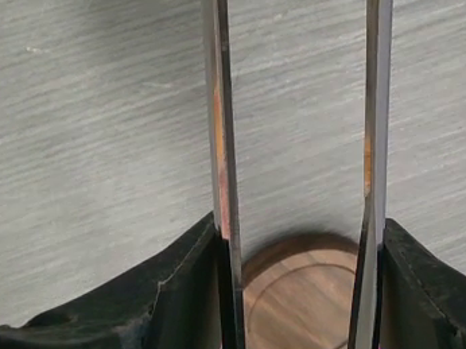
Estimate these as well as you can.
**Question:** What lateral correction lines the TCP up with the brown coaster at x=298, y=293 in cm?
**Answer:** left 0.4 cm

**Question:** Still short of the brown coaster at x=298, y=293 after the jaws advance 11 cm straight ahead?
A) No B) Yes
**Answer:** A) No

